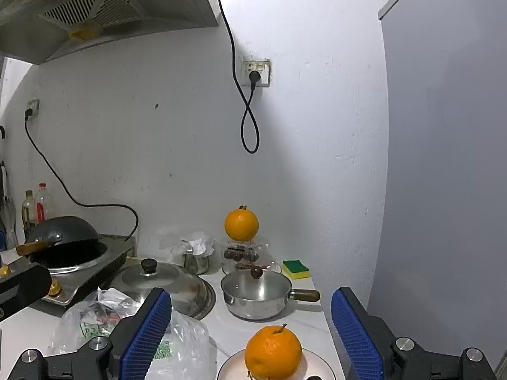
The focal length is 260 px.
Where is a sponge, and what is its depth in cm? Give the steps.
Position in the image: (293, 268)
Edge pixels: (282, 269), (308, 269)
Span in the image = 308 - 282 = 26 px
Real span ≈ 8.3 cm
Depth = focal length * real span / span in the image = 260 * 8.3 / 26 = 83.0 cm
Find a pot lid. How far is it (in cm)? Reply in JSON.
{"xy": [191, 299], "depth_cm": 60.2}
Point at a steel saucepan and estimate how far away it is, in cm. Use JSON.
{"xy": [270, 287], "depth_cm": 63.5}
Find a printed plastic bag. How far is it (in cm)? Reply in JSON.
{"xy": [180, 372], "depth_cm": 37.0}
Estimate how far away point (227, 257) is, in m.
0.751
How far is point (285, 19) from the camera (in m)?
0.705
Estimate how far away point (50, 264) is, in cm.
55.6
